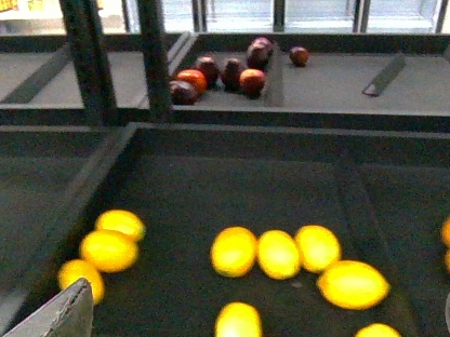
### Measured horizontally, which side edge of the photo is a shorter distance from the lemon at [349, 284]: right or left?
right

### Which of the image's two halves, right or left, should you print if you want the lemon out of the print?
left

